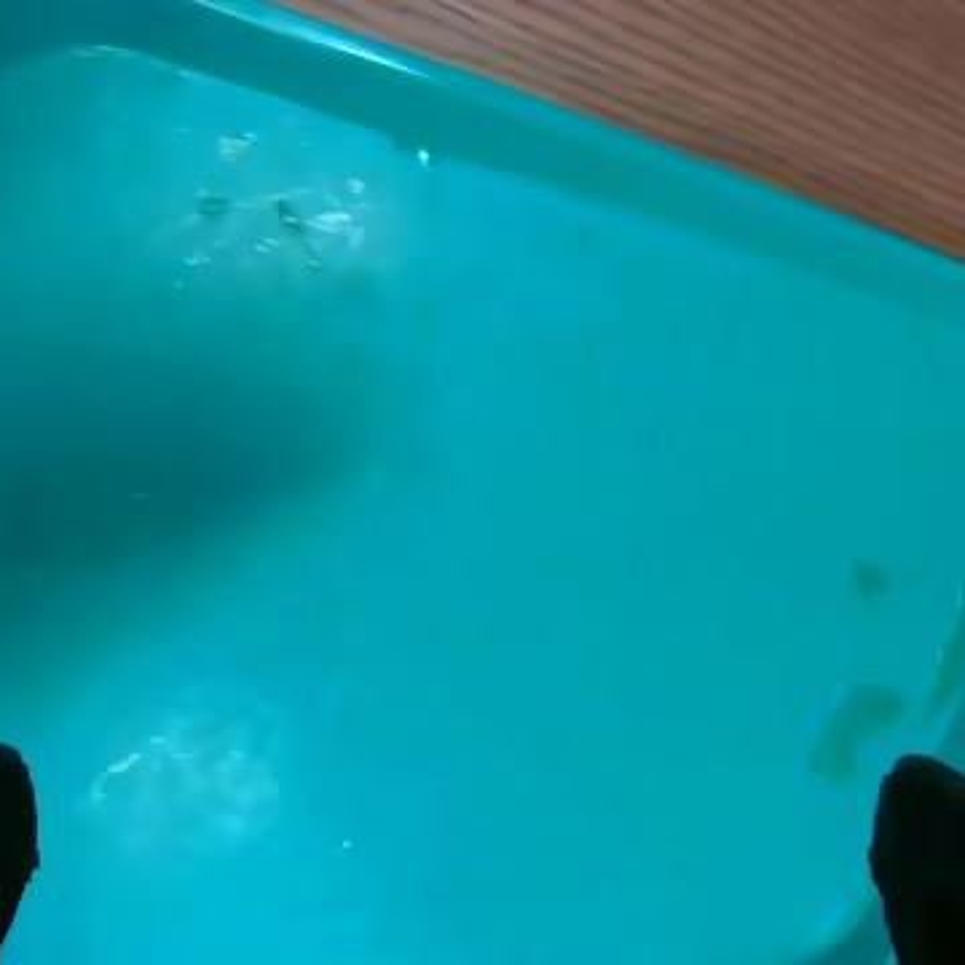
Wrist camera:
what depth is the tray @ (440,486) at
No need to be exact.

0.24 m.

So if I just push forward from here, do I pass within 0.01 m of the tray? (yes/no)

No.

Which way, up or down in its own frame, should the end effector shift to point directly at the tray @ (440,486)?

Down.

